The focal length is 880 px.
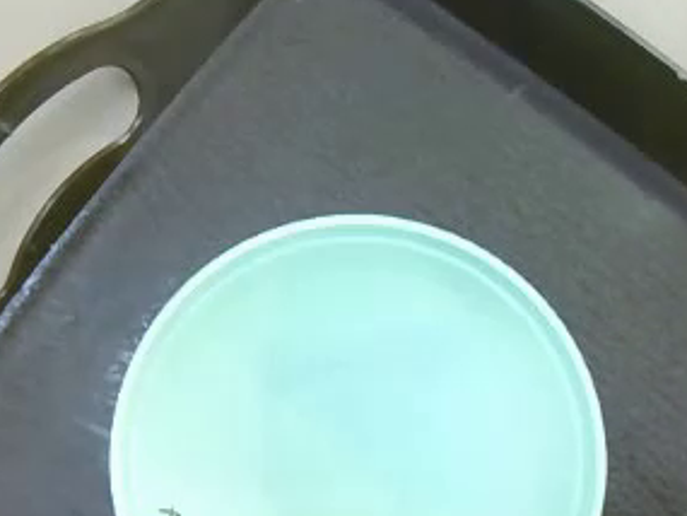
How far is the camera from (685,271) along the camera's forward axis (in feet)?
0.847

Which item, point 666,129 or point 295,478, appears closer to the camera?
point 295,478

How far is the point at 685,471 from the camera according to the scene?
0.806ft

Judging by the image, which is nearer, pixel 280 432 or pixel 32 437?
pixel 280 432

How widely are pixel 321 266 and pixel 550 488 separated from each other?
2.82 inches

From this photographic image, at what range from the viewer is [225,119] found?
263 mm

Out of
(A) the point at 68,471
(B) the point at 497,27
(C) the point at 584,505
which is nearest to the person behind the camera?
(C) the point at 584,505

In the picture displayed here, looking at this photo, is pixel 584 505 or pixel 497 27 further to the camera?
pixel 497 27

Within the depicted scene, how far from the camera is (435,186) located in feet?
0.855

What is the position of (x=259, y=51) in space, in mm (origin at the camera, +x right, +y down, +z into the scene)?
(-27, -64, 267)

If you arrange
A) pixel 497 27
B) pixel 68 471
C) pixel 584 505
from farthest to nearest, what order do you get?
pixel 497 27
pixel 68 471
pixel 584 505

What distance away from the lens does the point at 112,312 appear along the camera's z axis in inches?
9.86

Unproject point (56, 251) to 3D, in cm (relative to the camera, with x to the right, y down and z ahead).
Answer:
(-8.6, -0.2, 25.4)

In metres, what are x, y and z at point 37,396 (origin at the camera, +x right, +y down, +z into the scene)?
(-0.090, 0.040, 0.244)

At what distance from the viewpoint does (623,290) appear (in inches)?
10.10

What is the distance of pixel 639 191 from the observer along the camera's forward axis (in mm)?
263

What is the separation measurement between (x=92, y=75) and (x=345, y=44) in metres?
0.080

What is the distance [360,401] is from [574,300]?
0.290ft

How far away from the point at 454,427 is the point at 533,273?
0.249ft

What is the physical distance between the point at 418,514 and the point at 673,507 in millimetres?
97

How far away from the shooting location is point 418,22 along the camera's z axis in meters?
0.270

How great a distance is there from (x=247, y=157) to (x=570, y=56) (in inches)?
4.10

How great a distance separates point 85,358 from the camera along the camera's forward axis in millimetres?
247
